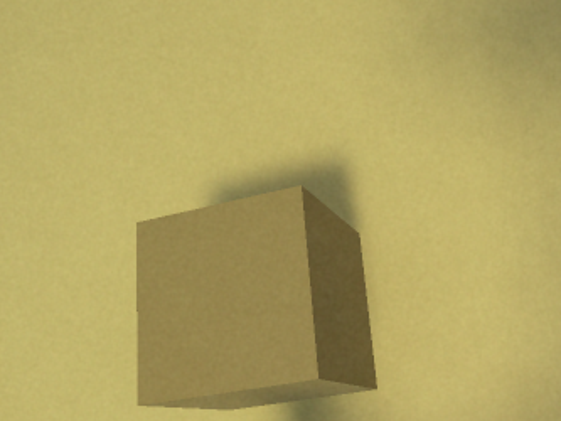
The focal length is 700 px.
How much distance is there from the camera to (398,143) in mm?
216

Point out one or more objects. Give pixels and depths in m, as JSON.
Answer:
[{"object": "cube", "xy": [251, 305], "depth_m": 0.168}]

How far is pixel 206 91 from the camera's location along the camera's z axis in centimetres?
25.3

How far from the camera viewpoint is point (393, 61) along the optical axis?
0.225 meters

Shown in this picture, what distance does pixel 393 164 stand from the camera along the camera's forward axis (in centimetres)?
21.5

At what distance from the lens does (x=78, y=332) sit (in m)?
0.245
